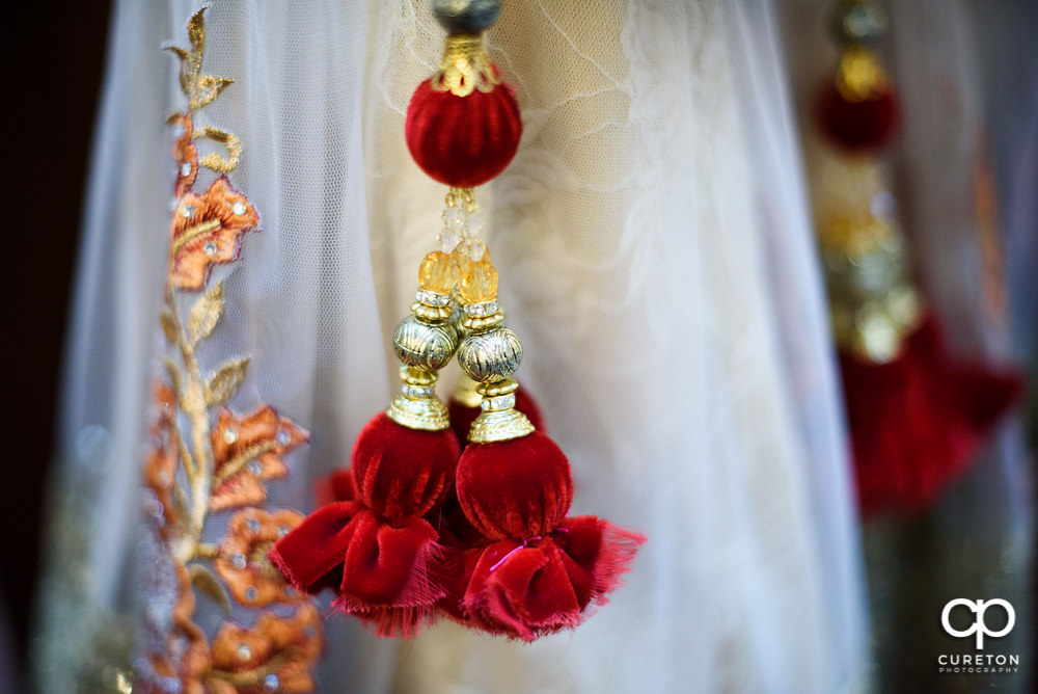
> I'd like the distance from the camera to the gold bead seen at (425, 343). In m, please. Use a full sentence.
The gold bead seen at (425, 343) has a depth from the camera of 0.277 m.
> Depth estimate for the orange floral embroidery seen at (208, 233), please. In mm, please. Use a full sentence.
The orange floral embroidery seen at (208, 233) appears at a camera distance of 303 mm.
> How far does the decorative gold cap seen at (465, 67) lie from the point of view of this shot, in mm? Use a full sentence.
The camera sees the decorative gold cap seen at (465, 67) at a depth of 271 mm.
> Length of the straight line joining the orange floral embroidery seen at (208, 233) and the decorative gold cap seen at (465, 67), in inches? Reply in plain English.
Straight-line distance, the orange floral embroidery seen at (208, 233) to the decorative gold cap seen at (465, 67): 3.5 in.
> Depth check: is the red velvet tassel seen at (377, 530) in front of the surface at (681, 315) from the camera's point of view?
yes
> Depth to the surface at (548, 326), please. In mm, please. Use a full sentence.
The estimated depth of the surface at (548, 326) from the camera is 330 mm.
